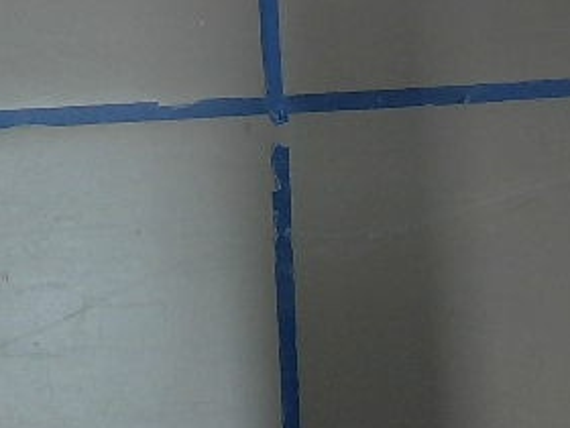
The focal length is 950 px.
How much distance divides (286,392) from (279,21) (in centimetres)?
20.2

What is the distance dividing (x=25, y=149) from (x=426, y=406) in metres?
0.261

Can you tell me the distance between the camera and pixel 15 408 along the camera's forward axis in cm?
52.0

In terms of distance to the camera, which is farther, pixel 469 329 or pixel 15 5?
pixel 469 329

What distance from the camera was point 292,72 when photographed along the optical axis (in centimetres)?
49.9

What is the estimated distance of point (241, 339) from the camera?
52.5cm

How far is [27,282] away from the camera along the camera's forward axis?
50.7cm

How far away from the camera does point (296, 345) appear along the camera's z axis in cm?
52.8

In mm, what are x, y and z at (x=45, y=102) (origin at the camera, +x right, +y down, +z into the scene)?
(-125, -58, 489)

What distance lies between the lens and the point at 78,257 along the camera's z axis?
19.97 inches

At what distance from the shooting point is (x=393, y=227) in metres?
0.521

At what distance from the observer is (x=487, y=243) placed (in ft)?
1.733

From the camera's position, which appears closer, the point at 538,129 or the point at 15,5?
the point at 15,5

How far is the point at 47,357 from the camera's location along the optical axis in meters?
0.516

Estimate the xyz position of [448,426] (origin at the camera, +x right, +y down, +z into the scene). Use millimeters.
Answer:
(90, 118, 546)

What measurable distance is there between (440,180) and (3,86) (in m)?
0.237

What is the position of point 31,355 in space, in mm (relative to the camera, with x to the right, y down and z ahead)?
(-138, 77, 515)

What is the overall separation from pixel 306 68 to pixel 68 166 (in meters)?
0.136

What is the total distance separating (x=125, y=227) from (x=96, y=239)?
17 millimetres

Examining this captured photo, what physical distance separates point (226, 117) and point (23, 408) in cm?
19.5
